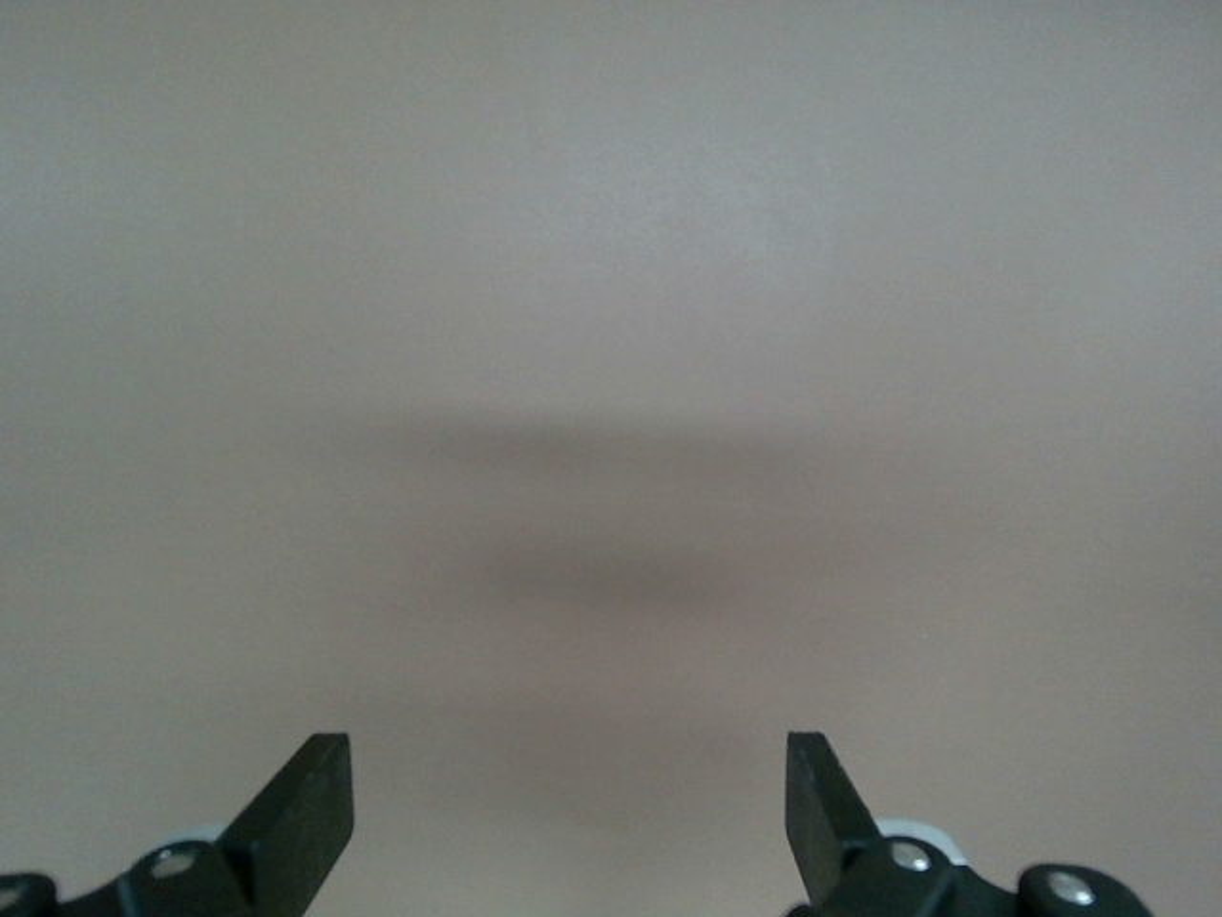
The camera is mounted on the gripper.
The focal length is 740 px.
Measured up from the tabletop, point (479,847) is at 0.000 m.
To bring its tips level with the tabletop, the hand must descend 0.338 m.
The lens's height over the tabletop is 0.485 m.
